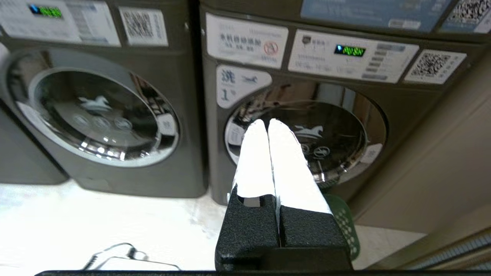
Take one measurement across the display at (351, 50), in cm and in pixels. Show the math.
Actual size: about 6.5 cm
Edges: (335, 49), (364, 52)
Apparent size = sqrt((364 - 335)^2 + (52 - 49)^2) = 29 px
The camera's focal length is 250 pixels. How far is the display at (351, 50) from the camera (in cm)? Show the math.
Depth = focal length * actual size / apparent size = 250 * 6.5 / 29 = 56.0 cm
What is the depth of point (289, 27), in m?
0.529
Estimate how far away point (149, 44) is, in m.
0.620
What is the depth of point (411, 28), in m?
0.504
